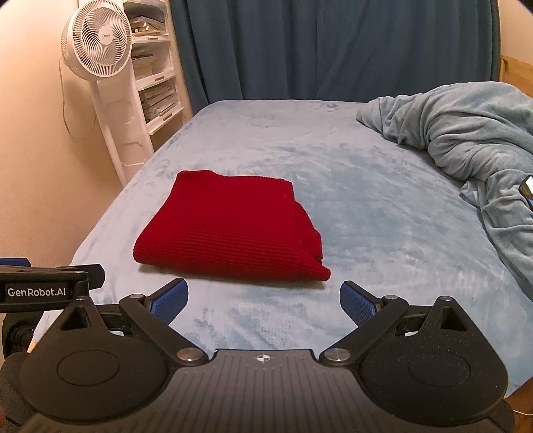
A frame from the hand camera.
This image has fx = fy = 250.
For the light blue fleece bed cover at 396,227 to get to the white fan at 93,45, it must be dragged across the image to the left.
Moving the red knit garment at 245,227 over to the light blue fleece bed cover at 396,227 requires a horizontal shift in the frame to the right.
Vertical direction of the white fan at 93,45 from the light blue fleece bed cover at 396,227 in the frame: up
